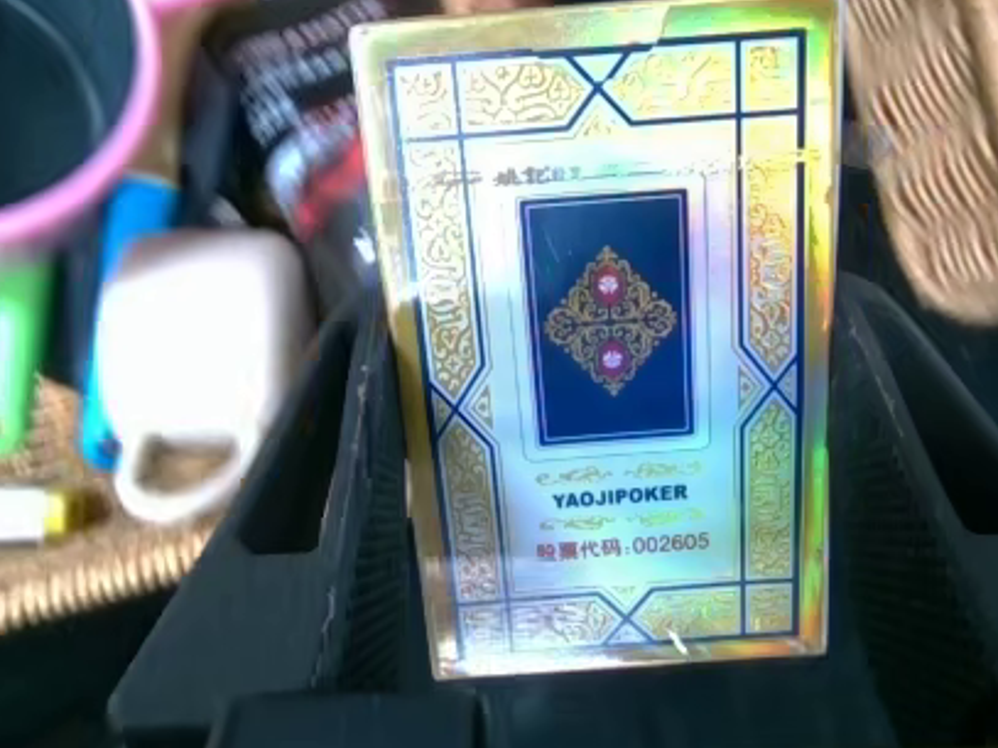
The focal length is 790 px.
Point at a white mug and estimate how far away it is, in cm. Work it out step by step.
Pixel: (202, 315)
Edges: (204, 231), (204, 511)
Apparent size = 511 - 231 = 280 px
Actual size ~ 6.4 cm
Depth = focal length * actual size / apparent size = 790 * 6.4 / 280 = 18.1 cm
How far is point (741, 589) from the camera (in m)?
0.11
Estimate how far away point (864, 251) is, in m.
0.24
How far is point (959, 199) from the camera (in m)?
0.21
